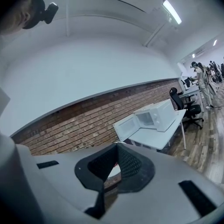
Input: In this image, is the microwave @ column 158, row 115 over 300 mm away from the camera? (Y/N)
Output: Y
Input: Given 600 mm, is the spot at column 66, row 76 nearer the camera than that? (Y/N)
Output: N
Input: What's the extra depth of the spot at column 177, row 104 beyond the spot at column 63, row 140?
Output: 447 mm
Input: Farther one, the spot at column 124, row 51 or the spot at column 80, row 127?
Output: The spot at column 124, row 51
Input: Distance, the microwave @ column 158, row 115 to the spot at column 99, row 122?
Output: 727 mm
